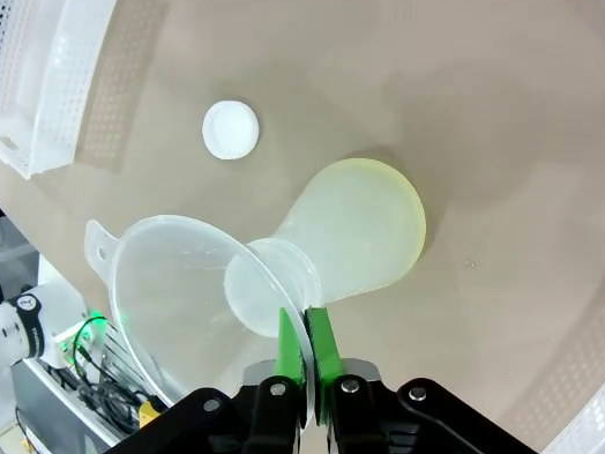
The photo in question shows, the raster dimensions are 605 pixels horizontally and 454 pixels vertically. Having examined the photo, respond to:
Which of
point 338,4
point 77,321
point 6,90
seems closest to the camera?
point 338,4

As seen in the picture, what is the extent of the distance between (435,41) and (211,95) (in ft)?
0.681

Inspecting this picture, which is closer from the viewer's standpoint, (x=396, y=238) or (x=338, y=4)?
(x=396, y=238)

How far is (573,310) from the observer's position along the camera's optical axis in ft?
0.919

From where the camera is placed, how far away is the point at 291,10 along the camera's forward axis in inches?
12.91

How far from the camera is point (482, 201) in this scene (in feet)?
0.979

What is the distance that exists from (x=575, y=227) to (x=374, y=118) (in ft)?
0.586

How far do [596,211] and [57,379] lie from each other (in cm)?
103.7

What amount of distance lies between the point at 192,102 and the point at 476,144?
0.262 meters

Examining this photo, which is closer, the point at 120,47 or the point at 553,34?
the point at 553,34

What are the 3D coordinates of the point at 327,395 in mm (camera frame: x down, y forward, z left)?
(49, 115, -7)

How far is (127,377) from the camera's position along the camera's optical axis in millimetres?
732

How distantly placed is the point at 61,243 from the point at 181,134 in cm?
27.3

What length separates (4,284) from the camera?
2.301 metres

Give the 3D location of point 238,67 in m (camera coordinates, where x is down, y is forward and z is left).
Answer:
(-0.145, 0.359, 0.057)

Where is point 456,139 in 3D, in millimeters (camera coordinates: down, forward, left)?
(-66, 298, -116)

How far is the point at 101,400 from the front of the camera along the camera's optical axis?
74.0 cm

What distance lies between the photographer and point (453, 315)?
32.3 centimetres

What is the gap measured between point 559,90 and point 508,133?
53mm

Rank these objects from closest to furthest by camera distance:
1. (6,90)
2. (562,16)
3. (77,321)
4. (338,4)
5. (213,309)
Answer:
(213,309) → (562,16) → (338,4) → (6,90) → (77,321)

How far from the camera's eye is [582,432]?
10.22 inches

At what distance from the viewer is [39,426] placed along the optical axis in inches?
34.63

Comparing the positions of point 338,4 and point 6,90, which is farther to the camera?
point 6,90
